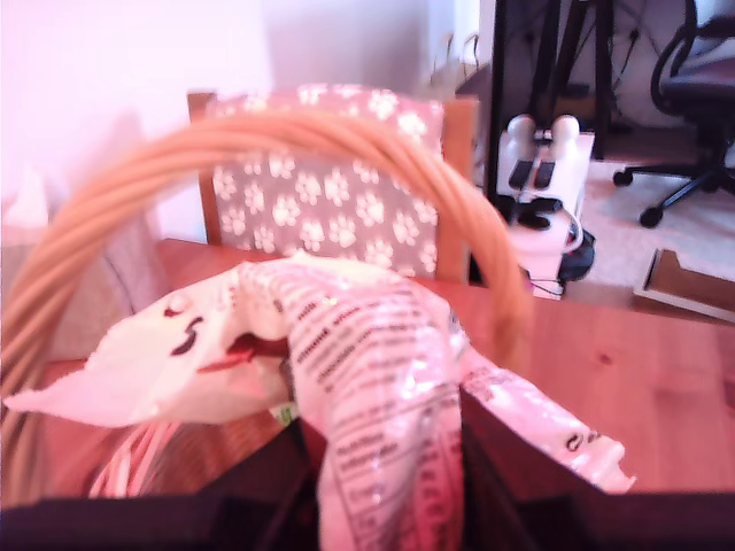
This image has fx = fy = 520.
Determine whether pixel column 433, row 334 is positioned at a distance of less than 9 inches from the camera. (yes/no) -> yes
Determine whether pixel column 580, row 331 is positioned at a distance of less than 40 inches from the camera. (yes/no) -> yes
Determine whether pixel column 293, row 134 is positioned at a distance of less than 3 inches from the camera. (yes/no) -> no
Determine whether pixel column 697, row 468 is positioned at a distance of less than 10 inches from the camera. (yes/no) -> no
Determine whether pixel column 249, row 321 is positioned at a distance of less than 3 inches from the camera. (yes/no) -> no
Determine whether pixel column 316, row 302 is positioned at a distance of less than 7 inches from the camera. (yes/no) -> yes
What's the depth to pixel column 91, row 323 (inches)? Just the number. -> 17.5
